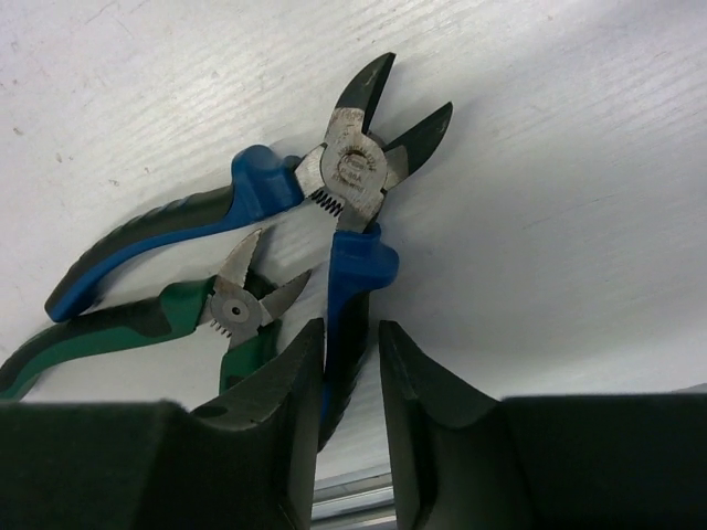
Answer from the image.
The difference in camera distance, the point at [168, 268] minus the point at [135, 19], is 1.1 inches.
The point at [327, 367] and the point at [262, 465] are 3.2 inches apart.
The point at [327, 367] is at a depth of 5.4 inches.
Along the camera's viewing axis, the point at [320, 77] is 4.8 inches out.
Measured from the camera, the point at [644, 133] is 4.5 inches away.
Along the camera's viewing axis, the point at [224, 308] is 5.6 inches out.
